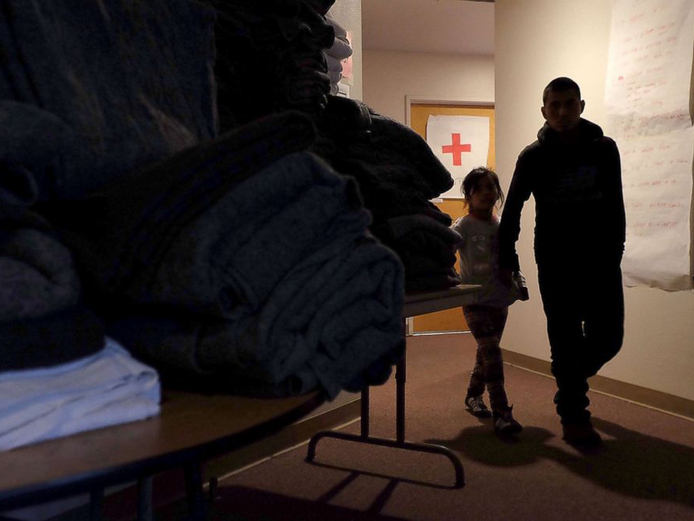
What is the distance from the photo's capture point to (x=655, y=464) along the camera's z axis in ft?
6.91

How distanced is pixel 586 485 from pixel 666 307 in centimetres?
117

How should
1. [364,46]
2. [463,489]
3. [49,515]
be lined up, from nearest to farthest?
[49,515] → [463,489] → [364,46]

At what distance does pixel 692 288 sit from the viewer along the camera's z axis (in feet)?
8.40

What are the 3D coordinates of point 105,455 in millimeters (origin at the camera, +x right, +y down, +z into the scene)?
(-154, 124, 367)

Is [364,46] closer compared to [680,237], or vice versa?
[680,237]

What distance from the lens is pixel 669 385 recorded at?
2.69 meters

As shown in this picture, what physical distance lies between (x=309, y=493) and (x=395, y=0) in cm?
349

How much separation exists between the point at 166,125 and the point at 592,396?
2.94 meters

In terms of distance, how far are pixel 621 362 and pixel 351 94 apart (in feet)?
6.29

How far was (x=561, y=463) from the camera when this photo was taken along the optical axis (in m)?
2.13

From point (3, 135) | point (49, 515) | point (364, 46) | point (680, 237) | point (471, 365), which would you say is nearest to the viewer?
point (3, 135)

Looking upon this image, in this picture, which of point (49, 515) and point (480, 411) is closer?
point (49, 515)

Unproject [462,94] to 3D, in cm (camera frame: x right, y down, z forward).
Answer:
(106, -152, 527)

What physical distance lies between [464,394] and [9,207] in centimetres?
301

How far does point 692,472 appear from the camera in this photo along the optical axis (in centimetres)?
202

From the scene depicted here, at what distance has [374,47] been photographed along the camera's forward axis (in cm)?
506

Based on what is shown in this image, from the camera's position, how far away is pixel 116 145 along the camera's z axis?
0.63 metres

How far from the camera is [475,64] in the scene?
17.4ft

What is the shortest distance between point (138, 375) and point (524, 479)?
1.85 meters

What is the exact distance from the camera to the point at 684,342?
2616mm

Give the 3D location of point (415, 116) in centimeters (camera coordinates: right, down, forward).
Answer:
(62, -131, 522)

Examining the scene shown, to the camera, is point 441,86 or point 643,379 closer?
point 643,379
